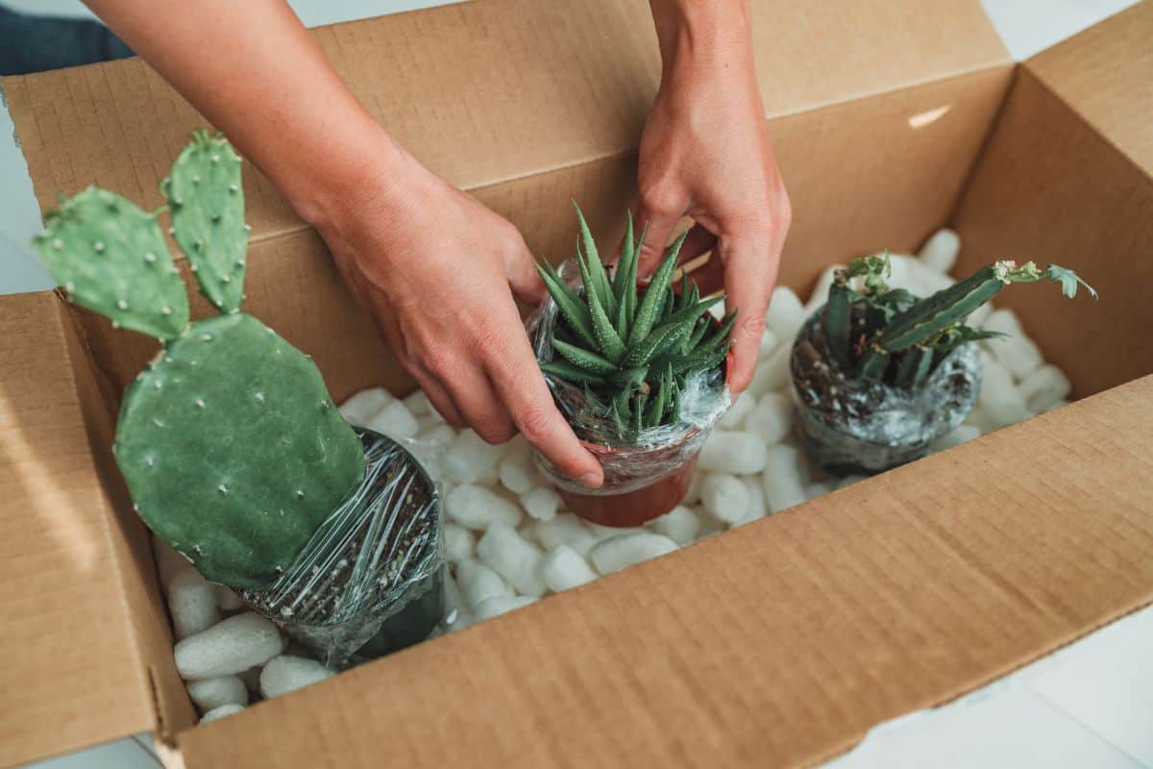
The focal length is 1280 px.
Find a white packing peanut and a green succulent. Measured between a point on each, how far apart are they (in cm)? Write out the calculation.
White packing peanut: at (229, 647), depth ~ 55.7 cm
Green succulent: at (913, 321), depth ~ 58.9 cm
Difference in the image plane ~ 33.8 cm
Depth difference = 58.9 - 55.7 = 3.2 cm
Total distance = sqrt(difference in the image plane**2 + depth difference**2) = sqrt(33.8**2 + 3.2**2) = 34.0 cm
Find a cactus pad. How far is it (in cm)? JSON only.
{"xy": [235, 449], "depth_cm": 48.0}
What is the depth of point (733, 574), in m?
0.473
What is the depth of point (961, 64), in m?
0.659
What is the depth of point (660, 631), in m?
0.460
